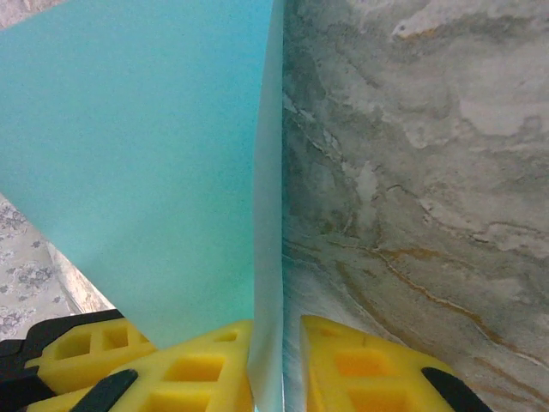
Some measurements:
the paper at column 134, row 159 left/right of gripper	left
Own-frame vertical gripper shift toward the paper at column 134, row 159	up
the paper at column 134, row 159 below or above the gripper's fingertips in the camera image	above
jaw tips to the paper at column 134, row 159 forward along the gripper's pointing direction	0.024 m
